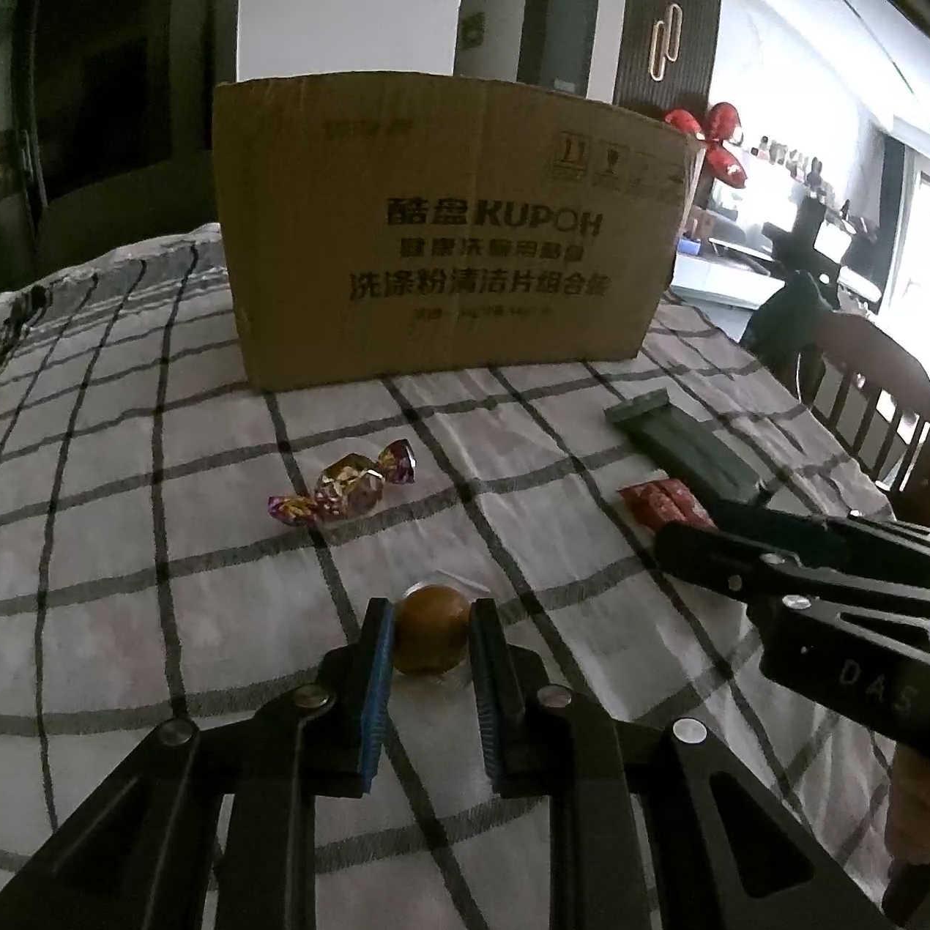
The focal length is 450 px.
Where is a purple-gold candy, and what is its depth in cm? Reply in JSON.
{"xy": [348, 487], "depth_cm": 15.2}
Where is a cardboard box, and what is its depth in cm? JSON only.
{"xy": [406, 222], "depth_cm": 15.7}
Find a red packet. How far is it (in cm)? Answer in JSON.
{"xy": [662, 500], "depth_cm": 15.7}
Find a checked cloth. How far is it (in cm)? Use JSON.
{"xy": [84, 573], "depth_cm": 13.4}
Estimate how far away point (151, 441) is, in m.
0.183
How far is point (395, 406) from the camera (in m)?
0.206
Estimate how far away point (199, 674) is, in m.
0.117
